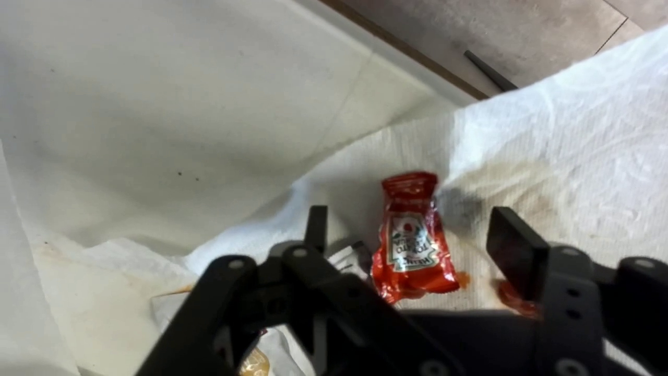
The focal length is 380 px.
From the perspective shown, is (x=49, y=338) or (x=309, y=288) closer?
(x=309, y=288)

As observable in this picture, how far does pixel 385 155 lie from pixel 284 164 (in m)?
0.044

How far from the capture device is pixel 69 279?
0.210m

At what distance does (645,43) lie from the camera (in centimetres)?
13.1

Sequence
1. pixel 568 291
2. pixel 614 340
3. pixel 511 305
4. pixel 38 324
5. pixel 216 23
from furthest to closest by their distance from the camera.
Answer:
pixel 38 324
pixel 511 305
pixel 216 23
pixel 614 340
pixel 568 291

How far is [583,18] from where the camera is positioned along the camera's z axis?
868 millimetres

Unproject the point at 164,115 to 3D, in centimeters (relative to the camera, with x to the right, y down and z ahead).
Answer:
(-7.1, -3.1, 16.0)

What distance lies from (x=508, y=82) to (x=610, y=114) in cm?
50.9

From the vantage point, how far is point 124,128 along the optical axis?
164 mm

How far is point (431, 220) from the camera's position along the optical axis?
164mm

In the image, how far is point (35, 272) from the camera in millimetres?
208

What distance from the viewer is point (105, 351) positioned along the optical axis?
238 millimetres

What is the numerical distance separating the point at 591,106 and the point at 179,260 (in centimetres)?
19.5

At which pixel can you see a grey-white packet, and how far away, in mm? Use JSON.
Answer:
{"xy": [355, 261], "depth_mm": 183}

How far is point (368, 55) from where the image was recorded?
14.3 centimetres

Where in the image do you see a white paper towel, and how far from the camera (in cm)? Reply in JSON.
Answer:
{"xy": [589, 152], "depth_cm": 15.3}

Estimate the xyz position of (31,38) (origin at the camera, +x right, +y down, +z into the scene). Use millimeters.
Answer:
(-117, -58, 148)

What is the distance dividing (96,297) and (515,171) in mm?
228

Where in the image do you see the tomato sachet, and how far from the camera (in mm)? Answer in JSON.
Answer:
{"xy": [412, 250], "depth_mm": 163}

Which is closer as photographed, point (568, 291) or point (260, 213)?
point (568, 291)
